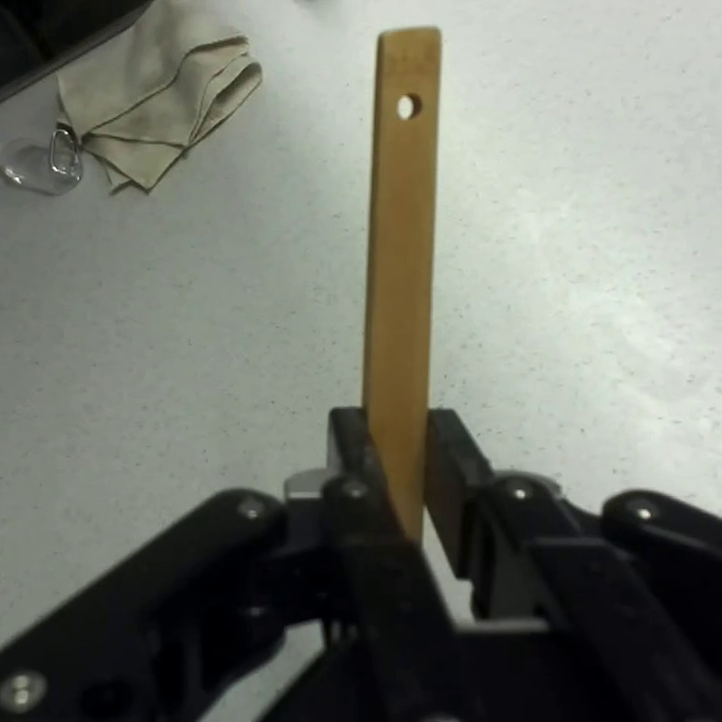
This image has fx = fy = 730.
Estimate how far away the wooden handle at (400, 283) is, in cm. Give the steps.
Actual size ≈ 1.3 cm
Opposite edges: (367, 282), (430, 284)
Apparent size = sqrt((430 - 367)^2 + (284 - 282)^2) = 63 px
Distance from the camera = focal length * actual size / apparent size = 730 * 1.3 / 63 = 15.1 cm
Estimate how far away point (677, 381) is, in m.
0.33
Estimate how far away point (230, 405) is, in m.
0.41
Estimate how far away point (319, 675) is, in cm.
8.8
